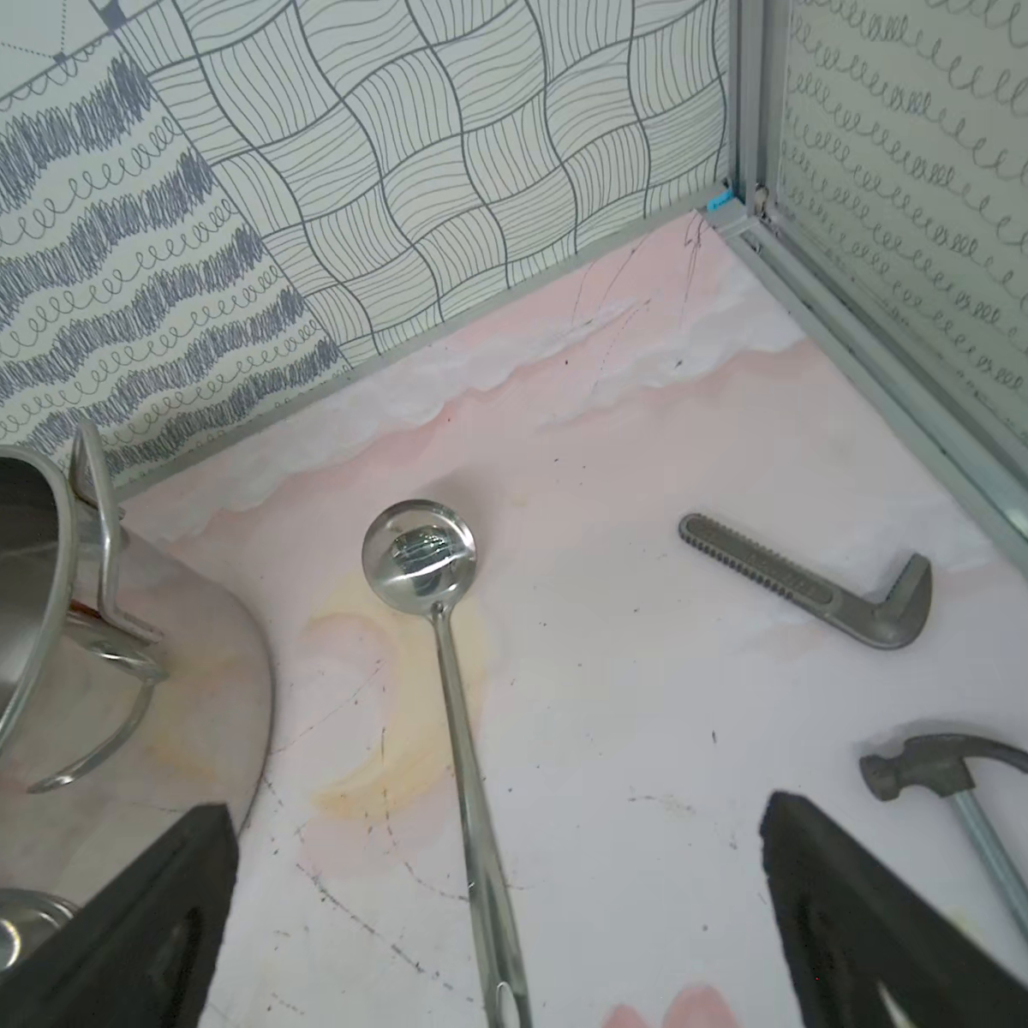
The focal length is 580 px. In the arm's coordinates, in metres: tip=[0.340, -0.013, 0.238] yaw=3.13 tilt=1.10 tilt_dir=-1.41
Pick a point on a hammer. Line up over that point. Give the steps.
Hammer: at (950, 769)
Where the gripper would land: (646, 899)
Gap right in the picture: about 0.136 m
Gap up in the picture: about 0.042 m
Picture right, in the arm's axes = (cos(yaw), sin(yaw)) = (cos(3.13), sin(3.13)) = (-1.000, 0.012)
Picture up, in the arm's axes = (-sin(yaw), cos(yaw)) = (-0.012, -1.000)
Move = gap right * picture right + gap up * picture up = 0.136 * (-1.000, 0.012) + 0.042 * (-0.012, -1.000) = (-0.137, -0.040) m
Target = tip + move = (0.340, -0.013) + (-0.137, -0.040) = (0.203, -0.053) m
Distance to move = sqrt((-0.137)^2 + (-0.040)^2) = 0.143 m
Lined up to begin with (within 0.02 m)? 0.143 >= 0.02, so no
